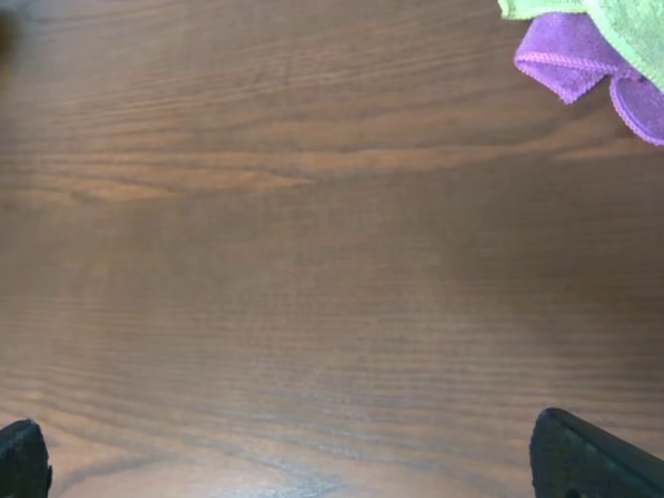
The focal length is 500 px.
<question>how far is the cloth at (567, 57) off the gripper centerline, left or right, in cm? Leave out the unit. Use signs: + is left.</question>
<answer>-15.9</answer>
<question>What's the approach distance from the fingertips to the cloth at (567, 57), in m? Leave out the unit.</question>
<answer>0.227</answer>
